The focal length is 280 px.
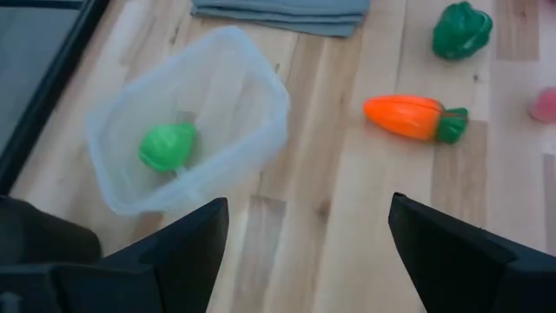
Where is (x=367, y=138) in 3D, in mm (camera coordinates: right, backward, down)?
(89, -290, -22)

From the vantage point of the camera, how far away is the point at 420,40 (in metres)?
0.32

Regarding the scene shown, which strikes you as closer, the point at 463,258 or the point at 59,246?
the point at 463,258

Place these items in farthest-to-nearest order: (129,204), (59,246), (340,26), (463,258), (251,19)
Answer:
(251,19), (340,26), (59,246), (129,204), (463,258)

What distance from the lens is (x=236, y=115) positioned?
1.077 feet

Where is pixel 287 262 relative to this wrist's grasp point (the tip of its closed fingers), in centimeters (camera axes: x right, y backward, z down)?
(-0.3, -15.6, 7.7)

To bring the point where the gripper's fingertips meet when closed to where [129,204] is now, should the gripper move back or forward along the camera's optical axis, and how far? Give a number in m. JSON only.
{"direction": "forward", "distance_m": 0.114}

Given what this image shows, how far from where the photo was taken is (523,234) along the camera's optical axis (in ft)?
0.78

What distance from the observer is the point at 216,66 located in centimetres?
35.8

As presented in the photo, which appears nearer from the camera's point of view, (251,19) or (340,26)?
(340,26)

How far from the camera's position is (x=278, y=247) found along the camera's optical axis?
0.27m

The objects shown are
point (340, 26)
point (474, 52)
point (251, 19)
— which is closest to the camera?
point (474, 52)

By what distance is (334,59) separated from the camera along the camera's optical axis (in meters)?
0.33

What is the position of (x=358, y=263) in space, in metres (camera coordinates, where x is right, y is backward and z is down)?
(0.070, -0.254, 0.094)

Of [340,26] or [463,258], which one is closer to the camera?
[463,258]

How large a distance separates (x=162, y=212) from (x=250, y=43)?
19.7cm

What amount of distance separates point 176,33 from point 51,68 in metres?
0.19

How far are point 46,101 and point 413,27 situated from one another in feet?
1.60

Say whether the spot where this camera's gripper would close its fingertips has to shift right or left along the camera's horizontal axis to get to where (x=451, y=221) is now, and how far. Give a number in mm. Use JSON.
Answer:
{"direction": "right", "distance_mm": 39}

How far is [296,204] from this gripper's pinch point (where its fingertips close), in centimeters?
17.4

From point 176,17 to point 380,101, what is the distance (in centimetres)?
31.3

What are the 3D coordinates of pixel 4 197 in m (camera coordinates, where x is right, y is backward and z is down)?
(-0.235, -0.238, 0.032)

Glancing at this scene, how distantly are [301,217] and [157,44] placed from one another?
311 millimetres

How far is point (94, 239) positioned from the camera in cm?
29.9

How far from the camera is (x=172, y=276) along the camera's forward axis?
0.06m

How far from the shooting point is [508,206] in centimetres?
24.7

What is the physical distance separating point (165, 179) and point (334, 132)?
0.636 ft
